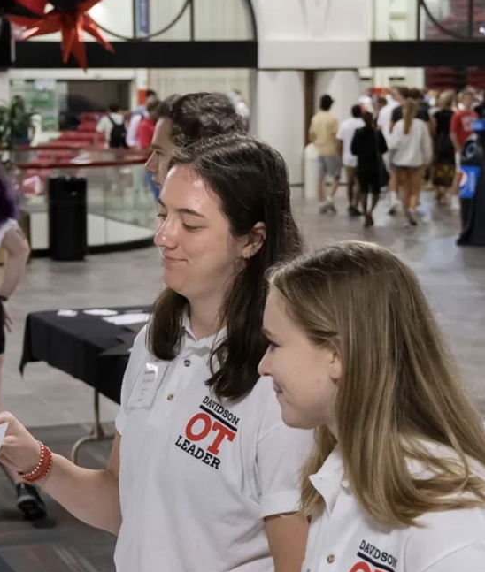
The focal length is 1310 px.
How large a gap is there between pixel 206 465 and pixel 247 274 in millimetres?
320

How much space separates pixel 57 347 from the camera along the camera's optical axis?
6347mm

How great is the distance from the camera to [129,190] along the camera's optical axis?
578 inches

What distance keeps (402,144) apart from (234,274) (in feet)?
48.6

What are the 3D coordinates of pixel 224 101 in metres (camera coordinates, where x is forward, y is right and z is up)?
(3.10, -0.04, 0.44)

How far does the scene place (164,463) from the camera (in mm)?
2116

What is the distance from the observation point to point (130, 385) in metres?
2.32

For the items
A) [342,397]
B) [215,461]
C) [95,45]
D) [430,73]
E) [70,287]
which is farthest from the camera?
[430,73]

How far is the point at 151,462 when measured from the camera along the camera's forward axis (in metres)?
2.13

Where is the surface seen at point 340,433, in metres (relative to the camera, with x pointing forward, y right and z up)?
(1.60, 0.12, -0.18)

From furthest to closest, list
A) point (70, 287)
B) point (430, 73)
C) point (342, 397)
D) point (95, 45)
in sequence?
point (430, 73)
point (95, 45)
point (70, 287)
point (342, 397)

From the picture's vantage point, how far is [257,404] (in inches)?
80.8

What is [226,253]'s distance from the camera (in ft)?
6.95

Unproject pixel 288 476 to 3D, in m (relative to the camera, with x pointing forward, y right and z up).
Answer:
(1.99, 0.07, -0.29)

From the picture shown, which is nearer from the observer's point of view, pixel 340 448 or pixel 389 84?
pixel 340 448

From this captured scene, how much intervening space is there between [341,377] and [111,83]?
88.8 feet

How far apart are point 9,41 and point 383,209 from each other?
21.1 feet

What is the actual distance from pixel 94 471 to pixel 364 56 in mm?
21343

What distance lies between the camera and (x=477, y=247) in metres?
15.0

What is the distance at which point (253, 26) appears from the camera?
23.0 metres

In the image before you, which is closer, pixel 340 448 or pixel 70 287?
pixel 340 448

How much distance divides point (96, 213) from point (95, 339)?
29.1 feet

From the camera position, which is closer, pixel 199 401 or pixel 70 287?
pixel 199 401
